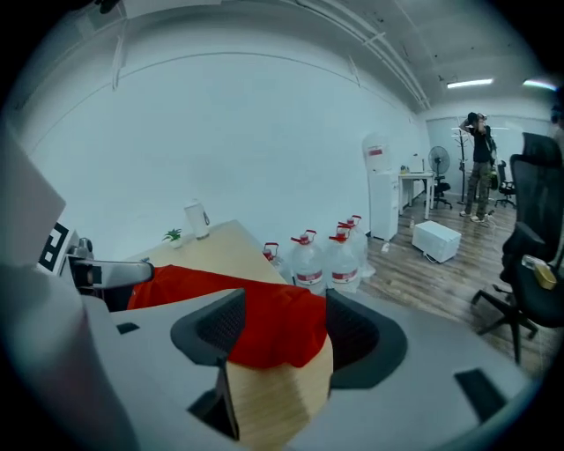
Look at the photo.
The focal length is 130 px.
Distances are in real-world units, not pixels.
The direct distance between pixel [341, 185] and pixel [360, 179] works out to 15in.
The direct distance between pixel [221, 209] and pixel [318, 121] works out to 44in.
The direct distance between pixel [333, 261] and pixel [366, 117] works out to 74in.
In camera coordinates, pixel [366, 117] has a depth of 51in.
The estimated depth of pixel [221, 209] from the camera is 32in.
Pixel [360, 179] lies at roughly 55in from the camera.
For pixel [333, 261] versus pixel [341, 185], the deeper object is pixel [341, 185].
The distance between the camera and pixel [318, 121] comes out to 40in.
